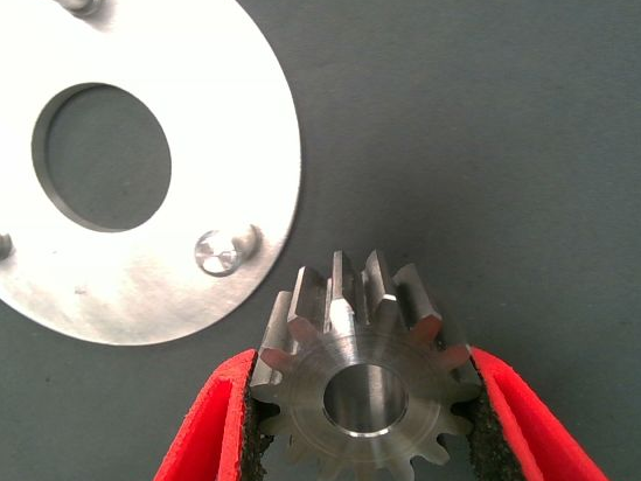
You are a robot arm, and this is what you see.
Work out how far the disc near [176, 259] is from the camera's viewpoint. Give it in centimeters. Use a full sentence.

As far as I can tell, the disc near [176, 259] is 15 cm from the camera.

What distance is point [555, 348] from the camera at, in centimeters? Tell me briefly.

The camera is separated from point [555, 348] by 16 cm.

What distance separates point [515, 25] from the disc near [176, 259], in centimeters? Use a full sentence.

A string stretched from point [515, 25] to the disc near [176, 259] would measure 13 cm.

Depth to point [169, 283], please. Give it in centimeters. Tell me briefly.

Looking through the camera, point [169, 283] is about 15 cm away.

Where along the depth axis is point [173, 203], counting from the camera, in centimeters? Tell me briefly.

The z-distance from the camera to point [173, 203] is 15 cm.

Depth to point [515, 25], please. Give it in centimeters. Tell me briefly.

In camera coordinates, point [515, 25] has a depth of 14 cm.

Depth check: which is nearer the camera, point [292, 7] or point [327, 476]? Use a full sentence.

Point [292, 7] and point [327, 476] differ in depth, and the closer of them is point [327, 476].

